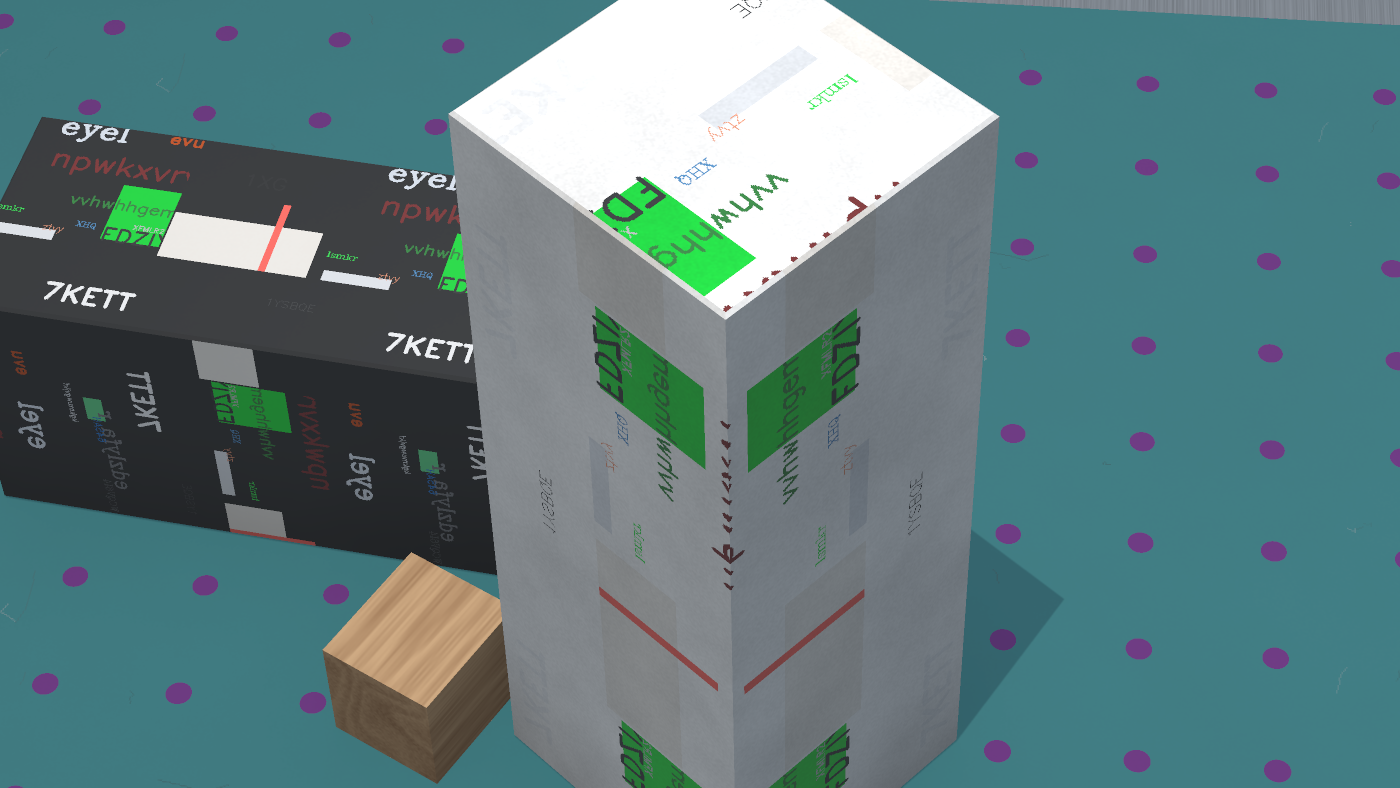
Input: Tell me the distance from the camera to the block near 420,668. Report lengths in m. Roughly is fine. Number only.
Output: 0.77
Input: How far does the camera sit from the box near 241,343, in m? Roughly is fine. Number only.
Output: 0.78
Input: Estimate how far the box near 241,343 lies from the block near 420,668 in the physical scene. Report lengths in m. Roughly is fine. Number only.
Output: 0.09
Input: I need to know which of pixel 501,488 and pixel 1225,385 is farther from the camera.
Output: pixel 1225,385
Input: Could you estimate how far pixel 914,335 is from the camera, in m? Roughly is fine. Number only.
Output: 0.66
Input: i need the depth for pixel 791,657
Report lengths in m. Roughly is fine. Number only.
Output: 0.70
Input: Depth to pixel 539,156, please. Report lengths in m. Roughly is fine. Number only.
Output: 0.63
